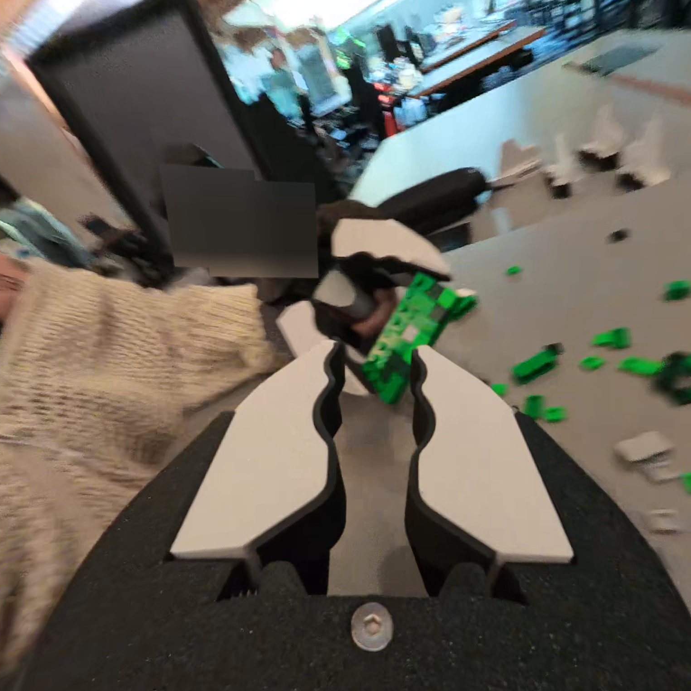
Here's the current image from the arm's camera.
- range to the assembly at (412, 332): 7.2 in
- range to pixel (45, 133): 197.1 in
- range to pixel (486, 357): 9.6 in
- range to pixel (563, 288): 10.3 in
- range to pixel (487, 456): 3.0 in
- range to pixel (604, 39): 43.6 in
